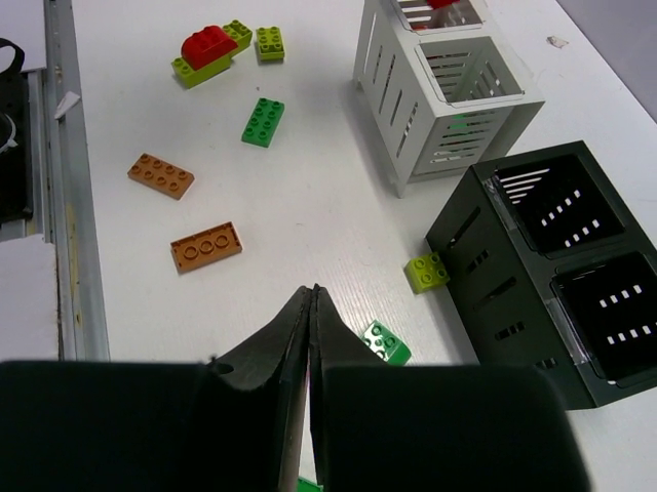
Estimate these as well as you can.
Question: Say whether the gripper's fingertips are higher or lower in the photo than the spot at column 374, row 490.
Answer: higher

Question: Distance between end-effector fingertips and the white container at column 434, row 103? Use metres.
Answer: 0.257

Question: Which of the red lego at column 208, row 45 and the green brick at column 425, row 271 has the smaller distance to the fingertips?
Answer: green brick

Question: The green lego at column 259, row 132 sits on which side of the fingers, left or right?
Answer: left

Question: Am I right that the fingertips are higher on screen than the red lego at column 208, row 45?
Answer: no

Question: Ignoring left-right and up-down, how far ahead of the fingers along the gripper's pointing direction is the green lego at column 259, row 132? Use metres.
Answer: 0.315

